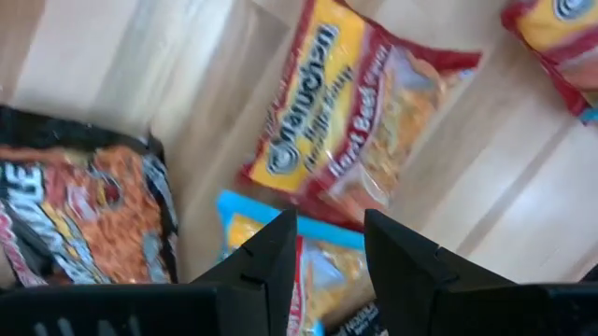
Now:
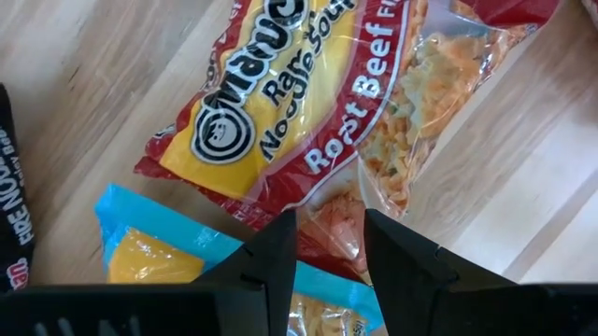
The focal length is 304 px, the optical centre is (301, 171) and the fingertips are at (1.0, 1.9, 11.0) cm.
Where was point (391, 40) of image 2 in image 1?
[374, 96]
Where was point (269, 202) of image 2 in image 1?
[310, 193]
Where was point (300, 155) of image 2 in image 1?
[326, 167]
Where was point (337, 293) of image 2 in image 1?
[355, 243]
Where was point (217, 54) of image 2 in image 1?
[274, 114]
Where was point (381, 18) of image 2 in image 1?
[367, 83]
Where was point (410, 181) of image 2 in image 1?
[396, 173]
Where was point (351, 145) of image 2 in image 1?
[356, 158]
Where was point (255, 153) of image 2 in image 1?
[301, 168]
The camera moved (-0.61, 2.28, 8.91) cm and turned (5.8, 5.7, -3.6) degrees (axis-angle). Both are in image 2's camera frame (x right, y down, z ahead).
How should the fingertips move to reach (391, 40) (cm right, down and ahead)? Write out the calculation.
Same point in image 1: (374, 96)
Lens distortion: small
Without the rotation = (374, 96) rotated by (-5.8, -5.7, 3.6) degrees = (345, 133)
Disparity in y = 133 - 40 = 93 px
Pixels from centre = 133 - 171 = -38 px
Depth = (focal length * move down - pixels from centre * move ahead) / disparity = (304 * 2.28 - (-38) * 8.91) / 93 = (693.12 - (-338.58)) / 93 = 1031.7 / 93 = 11.1 cm
Right of the camera = (x - centre x) * depth / focal length = (391 - 301) * 11.1 / 304 = 3.3 cm
Down from the camera = (y - centre y) * depth / focal length = (40 - 171) * 11.1 / 304 = -4.8 cm
From the fingertips = (right, down, depth) - fingertips = (3.3, -4.8, 11.1) - (1.0, 1.9, 11.0) = (2.3, -6.7, 0.1) cm
Would closing now pinch that exact spot? no
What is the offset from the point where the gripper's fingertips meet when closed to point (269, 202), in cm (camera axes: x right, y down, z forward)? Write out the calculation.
Same point in image 1: (310, 193)
Lens distortion: small
Without the rotation = (310, 193) rotated by (-5.8, -5.7, 3.6) degrees = (277, 224)
Disparity in y = 224 - 202 = 22 px
Pixels from centre = 224 - 171 = 53 px
Depth = (focal length * move down - pixels from centre * move ahead) / disparity = (304 * 2.28 - 53 * 8.91) / 22 = (693.12 - 472.23) / 22 = 220.89 / 22 = 10.0 cm
Right of the camera = (x - centre x) * depth / focal length = (269 - 301) * 10.0 / 304 = -1.1 cm
Down from the camera = (y - centre y) * depth / focal length = (202 - 171) * 10.0 / 304 = 1.0 cm
From the fingertips = (right, down, depth) - fingertips = (-1.1, 1.0, 10.0) - (1.0, 1.9, 11.0) = (-2.1, -0.9, -1.0) cm
Would closing now pinch that exact spot? maybe
